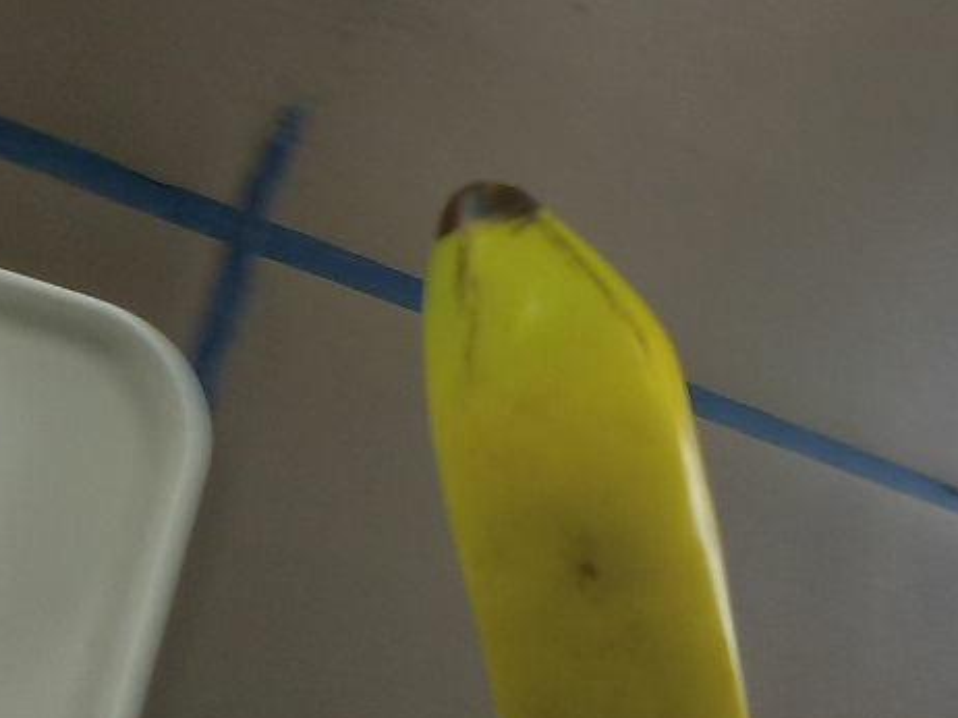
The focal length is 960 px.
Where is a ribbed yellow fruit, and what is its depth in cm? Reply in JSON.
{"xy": [560, 422], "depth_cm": 10.7}
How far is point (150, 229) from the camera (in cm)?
25.7
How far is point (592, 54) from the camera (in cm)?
32.2
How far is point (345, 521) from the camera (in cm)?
27.9
